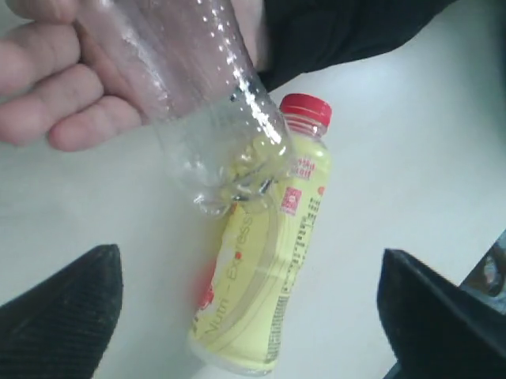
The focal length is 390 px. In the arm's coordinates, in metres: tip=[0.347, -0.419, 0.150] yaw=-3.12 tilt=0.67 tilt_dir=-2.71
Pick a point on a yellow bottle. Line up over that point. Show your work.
Yellow bottle: pixel (269, 268)
Where the gripper would land: (104, 199)
Offset right in the image ≈ 0.084 m
Offset up in the image ≈ -0.046 m
Image right, in the arm's axes = (cos(yaw), sin(yaw)) = (cos(-3.12), sin(-3.12)) = (-1.000, -0.022)
Image up, in the arm's axes = (-sin(yaw), cos(yaw)) = (0.022, -1.000)
Move = offset right × image right + offset up × image up = 0.084 × (-1.000, -0.022) + (-0.046) × (0.022, -1.000) = (-0.085, 0.044) m
New position = tip + move = (0.347, -0.419) + (-0.085, 0.044) = (0.262, -0.375) m
Length of the move = √((-0.085)² + 0.044²) = 0.096 m
Lined up already (within 0.02 m)? 0.096 ≥ 0.02, so no
